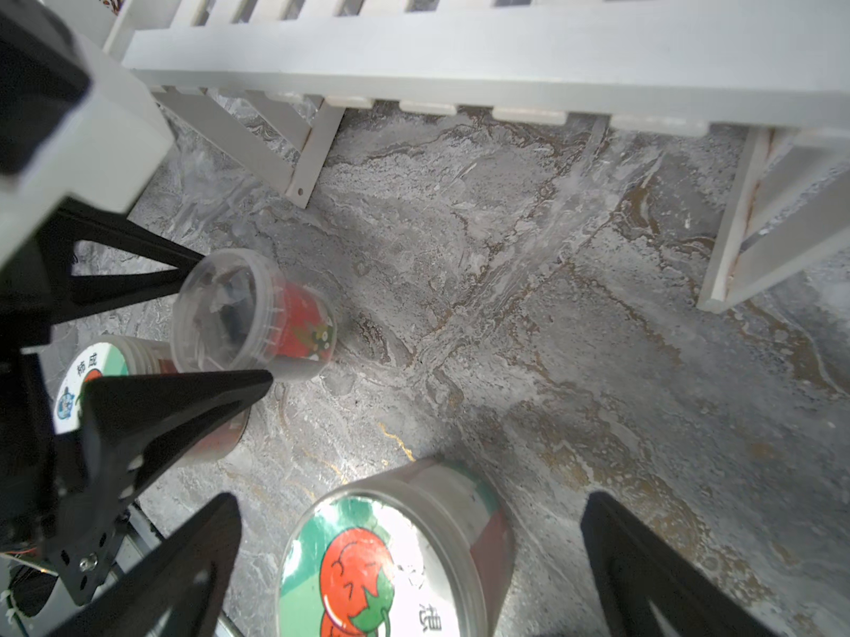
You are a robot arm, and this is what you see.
* **TCP vertical move in camera frame for the tomato-lidded container seen at (380, 563):** down
* **the tomato-lidded container seen at (380, 563) side-to-side offset from the gripper axis:** 14 millimetres left
* **sideways and up-down fingertip shift to the seed container seen at (253, 315):** 85 millimetres left / 4 millimetres up
* **forward distance from the fingertips along the gripper's axis to the tomato-lidded container seen at (380, 563):** 16 millimetres
